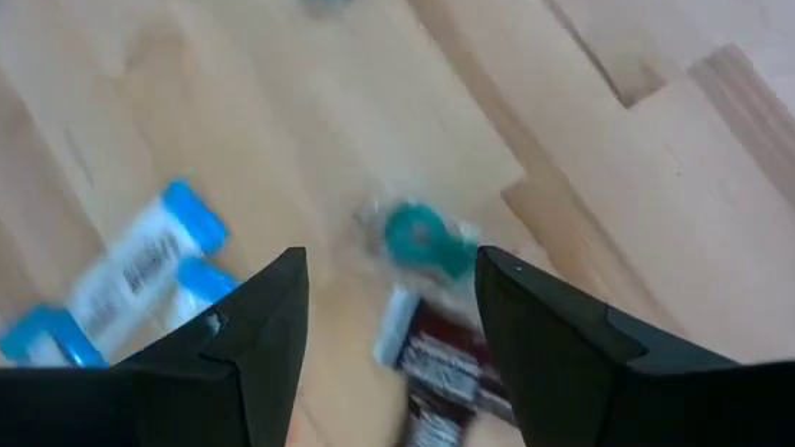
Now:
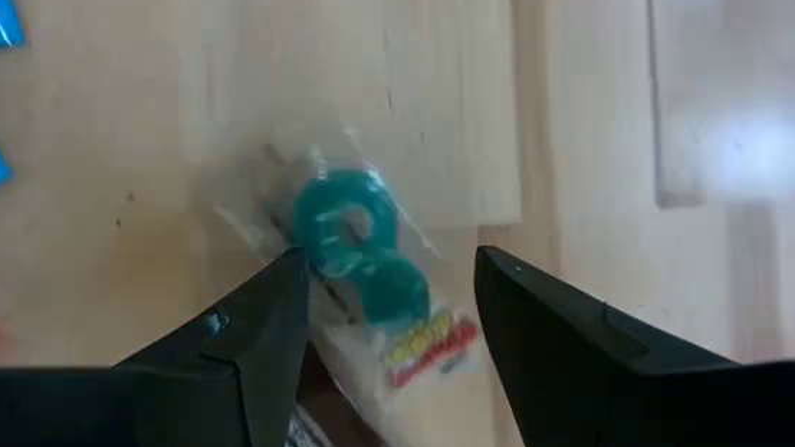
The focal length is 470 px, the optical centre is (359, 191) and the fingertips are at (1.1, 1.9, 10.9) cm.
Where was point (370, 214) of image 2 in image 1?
[424, 223]
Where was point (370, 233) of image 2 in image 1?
[429, 234]
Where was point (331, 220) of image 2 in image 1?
[405, 237]
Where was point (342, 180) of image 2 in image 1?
[398, 211]
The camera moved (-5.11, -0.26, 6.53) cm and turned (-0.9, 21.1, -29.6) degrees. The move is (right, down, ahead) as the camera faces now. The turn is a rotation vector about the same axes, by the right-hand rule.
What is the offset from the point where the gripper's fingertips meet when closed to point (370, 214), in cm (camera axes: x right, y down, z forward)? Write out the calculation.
In image 1: (424, 223)
Lens distortion: small
Without the rotation = (424, 223) rotated by (0.9, -21.1, 29.6) degrees = (233, 200)
Parallax in x = 233 - 370 = -137 px
Pixels from centre = 233 - 359 = -126 px
Depth = (focal length × move right - pixels from centre × move ahead) / parallax = (470 × (-5.11) - (-126) × 6.53) / (-137) = (-2401.7 - (-822.78)) / (-137) = -1578.92 / (-137) = 11.5 cm
Right of the camera = (x - centre x) × depth / focal length = (370 - 359) × 11.5 / 470 = 0.3 cm
Down from the camera = (y - centre y) × depth / focal length = (214 - 191) × 11.5 / 470 = 0.6 cm
From the fingertips = (right, down, depth) - fingertips = (0.3, 0.6, 11.5) - (1.1, 1.9, 10.9) = (-0.8, -1.3, 0.6) cm
If I closed now, would that point be between the fingertips? maybe
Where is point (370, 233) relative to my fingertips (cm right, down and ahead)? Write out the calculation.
In image 1: (429, 234)
Lens distortion: small
Without the rotation = (429, 234) rotated by (0.9, -21.1, 29.6) degrees = (232, 212)
Parallax in x = 232 - 370 = -138 px
Pixels from centre = 232 - 359 = -127 px
Depth = (focal length × move right - pixels from centre × move ahead) / parallax = (470 × (-5.11) - (-127) × 6.53) / (-138) = (-2401.7 - (-829.31)) / (-138) = -1572.39 / (-138) = 11.4 cm
Right of the camera = (x - centre x) × depth / focal length = (370 - 359) × 11.4 / 470 = 0.3 cm
Down from the camera = (y - centre y) × depth / focal length = (233 - 191) × 11.4 / 470 = 1.0 cm
From the fingertips = (right, down, depth) - fingertips = (0.3, 1.0, 11.4) - (1.1, 1.9, 10.9) = (-0.8, -0.9, 0.5) cm
If I closed now, would that point be between the fingertips? maybe
